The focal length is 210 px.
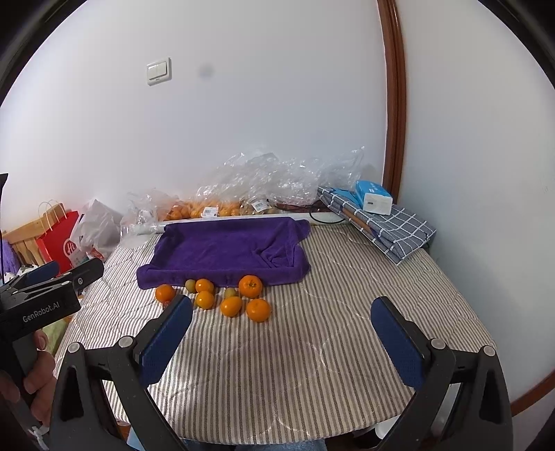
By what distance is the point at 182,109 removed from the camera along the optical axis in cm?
54.9

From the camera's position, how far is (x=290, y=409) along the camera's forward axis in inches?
8.21

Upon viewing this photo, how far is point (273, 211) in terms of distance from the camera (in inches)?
24.66

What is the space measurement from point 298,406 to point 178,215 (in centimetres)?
61.9

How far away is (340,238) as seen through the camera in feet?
1.773

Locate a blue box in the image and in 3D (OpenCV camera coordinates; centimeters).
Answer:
(373,194), at (25.3, -11.5, 54.7)

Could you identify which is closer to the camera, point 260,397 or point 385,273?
point 260,397

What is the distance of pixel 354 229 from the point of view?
1.893 feet

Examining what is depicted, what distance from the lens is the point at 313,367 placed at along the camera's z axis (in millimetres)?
263

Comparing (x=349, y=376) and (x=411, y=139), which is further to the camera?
(x=411, y=139)

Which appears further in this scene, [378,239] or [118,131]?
[118,131]

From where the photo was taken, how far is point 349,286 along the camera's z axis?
1.297 ft

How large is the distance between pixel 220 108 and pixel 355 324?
68.3 centimetres

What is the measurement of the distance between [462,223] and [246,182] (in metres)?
0.653

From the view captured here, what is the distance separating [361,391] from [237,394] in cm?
16.9

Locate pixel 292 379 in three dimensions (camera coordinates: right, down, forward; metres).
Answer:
(0.015, 0.199, 0.248)

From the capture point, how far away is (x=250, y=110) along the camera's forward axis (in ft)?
1.925

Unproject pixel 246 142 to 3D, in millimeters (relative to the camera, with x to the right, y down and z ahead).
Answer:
(-114, -305, 641)
